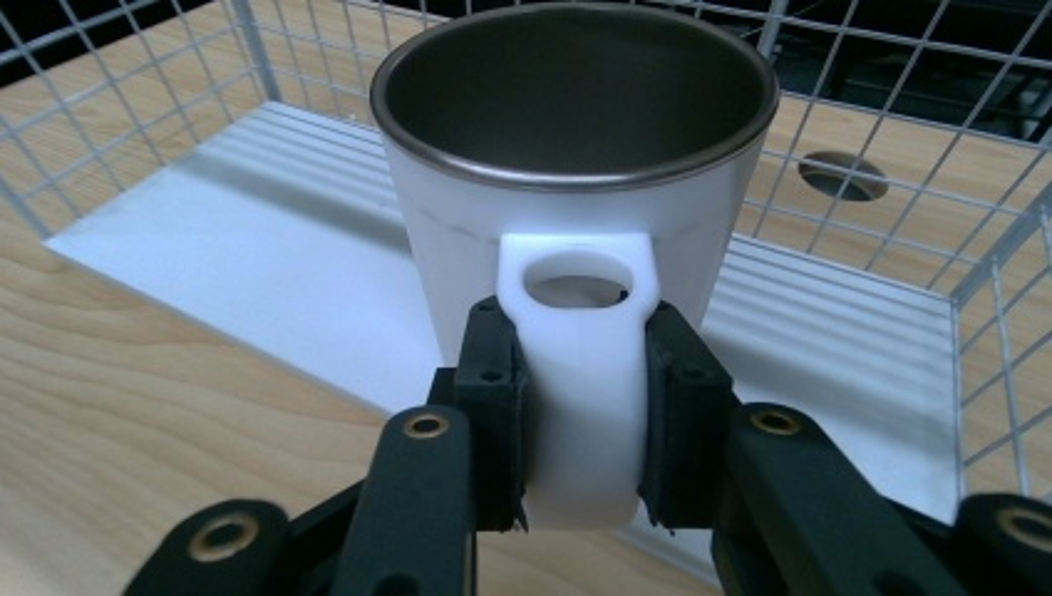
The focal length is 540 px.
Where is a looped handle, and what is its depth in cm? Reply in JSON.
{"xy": [579, 336], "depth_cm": 8.2}
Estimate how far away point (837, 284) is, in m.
0.23
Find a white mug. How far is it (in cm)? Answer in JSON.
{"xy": [564, 217], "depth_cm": 9.4}
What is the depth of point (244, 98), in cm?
37.7
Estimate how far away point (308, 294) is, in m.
0.23
